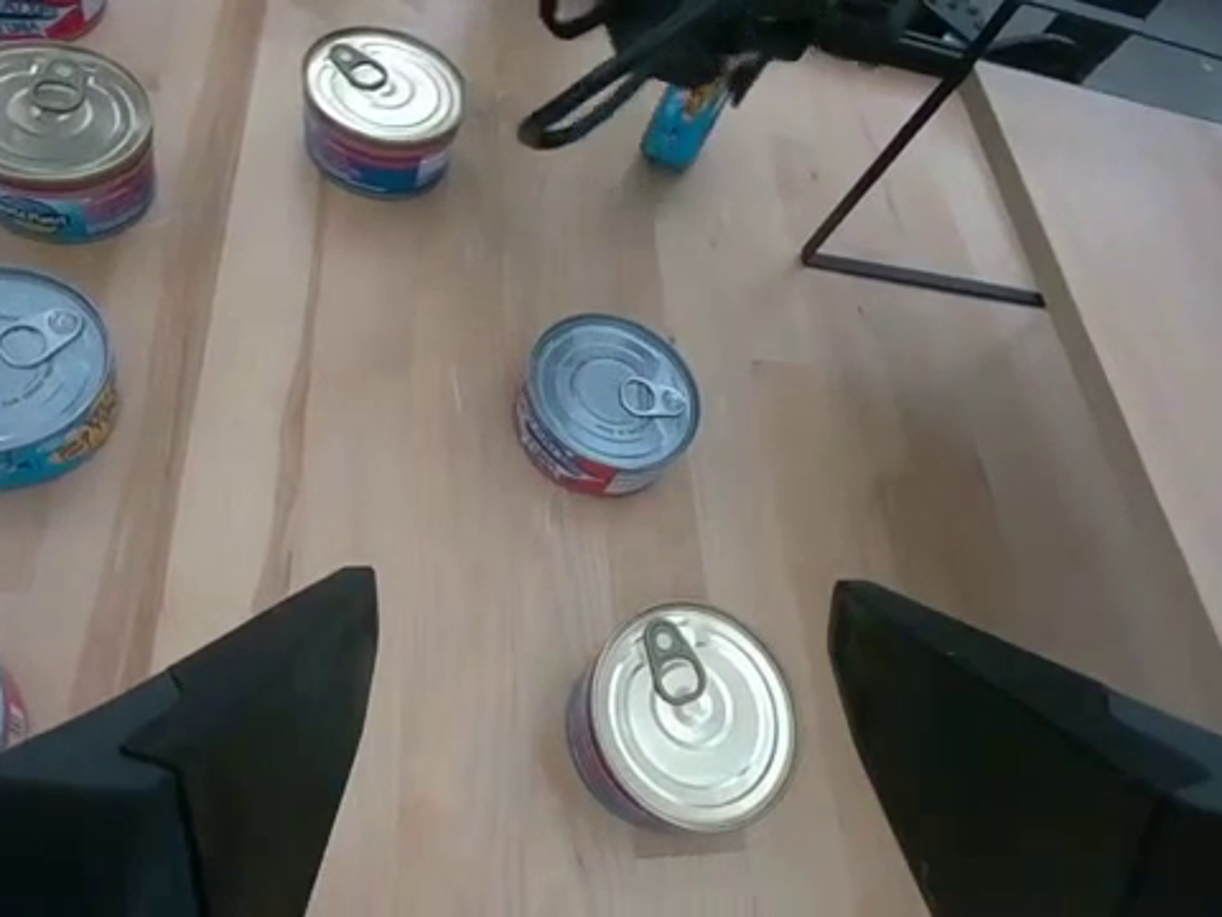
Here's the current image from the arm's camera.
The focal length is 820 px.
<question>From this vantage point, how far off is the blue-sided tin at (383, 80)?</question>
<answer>I'd estimate 42.4 cm.</answer>
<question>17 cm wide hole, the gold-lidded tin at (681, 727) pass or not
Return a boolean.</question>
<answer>true</answer>
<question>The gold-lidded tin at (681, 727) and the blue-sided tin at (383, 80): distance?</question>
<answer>Estimated: 34.6 cm.</answer>
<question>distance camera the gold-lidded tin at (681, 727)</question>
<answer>That's 30.8 cm.</answer>
